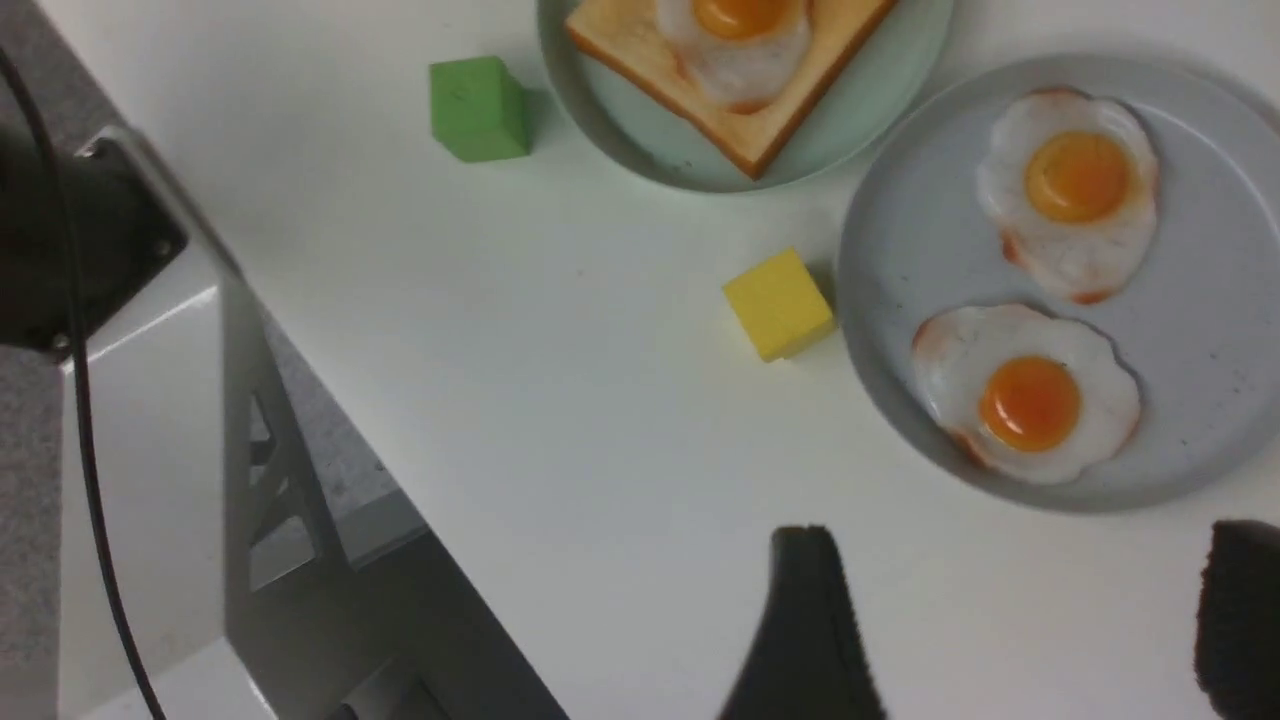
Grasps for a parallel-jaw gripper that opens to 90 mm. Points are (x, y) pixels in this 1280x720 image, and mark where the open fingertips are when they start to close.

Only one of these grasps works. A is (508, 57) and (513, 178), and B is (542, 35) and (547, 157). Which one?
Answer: A

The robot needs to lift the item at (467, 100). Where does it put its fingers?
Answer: [[485, 190], [486, 53]]

